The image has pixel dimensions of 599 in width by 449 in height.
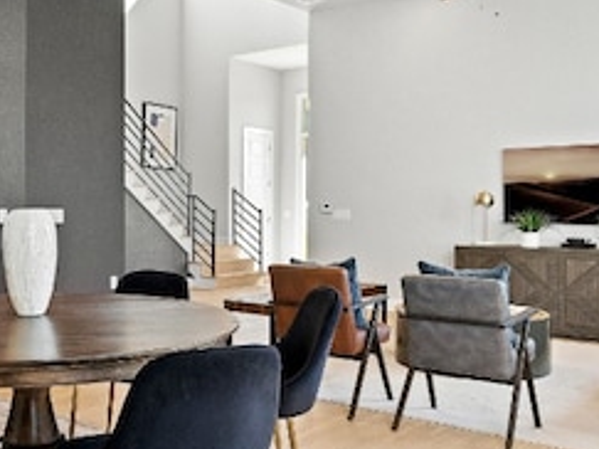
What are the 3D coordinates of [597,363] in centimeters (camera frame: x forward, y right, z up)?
(626, 214, -103)

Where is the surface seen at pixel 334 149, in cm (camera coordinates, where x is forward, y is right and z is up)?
(879, 33, 87)

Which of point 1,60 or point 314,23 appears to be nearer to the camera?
point 1,60

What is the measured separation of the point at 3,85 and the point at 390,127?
14.2 feet

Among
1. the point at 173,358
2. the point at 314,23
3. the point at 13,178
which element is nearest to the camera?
the point at 173,358

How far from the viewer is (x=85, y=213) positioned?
6103 millimetres

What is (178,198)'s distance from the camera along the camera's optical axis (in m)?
11.1

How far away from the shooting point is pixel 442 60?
8.17m

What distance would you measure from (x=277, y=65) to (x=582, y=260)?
20.9ft

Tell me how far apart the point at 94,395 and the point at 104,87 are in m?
2.85

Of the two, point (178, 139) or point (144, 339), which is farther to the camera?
point (178, 139)

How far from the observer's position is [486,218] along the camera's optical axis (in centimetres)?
799

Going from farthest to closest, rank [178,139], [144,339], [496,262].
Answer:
[178,139] → [496,262] → [144,339]

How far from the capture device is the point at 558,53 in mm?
7614

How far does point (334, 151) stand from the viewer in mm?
8793

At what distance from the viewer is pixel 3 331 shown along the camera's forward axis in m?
2.33

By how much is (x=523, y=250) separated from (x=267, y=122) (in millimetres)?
5975

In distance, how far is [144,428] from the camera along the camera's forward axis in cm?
178

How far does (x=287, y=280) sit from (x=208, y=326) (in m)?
2.34

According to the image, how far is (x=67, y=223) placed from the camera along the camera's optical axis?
19.5ft

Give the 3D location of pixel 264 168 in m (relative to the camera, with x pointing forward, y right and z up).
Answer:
(12.47, -0.64, 0.92)

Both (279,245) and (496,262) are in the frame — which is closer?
(496,262)

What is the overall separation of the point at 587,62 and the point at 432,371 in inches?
172
